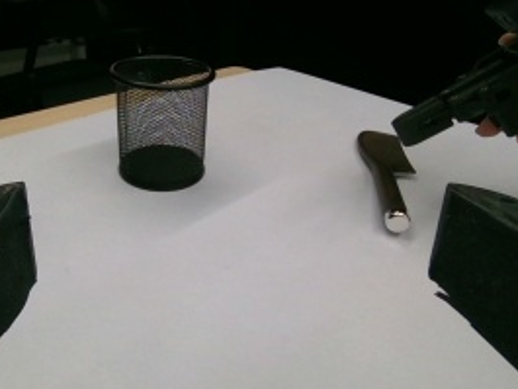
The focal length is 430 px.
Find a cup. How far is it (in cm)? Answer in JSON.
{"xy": [169, 155], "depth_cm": 36.6}
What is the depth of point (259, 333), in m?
0.257
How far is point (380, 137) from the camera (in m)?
0.493
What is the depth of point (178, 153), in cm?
36.8
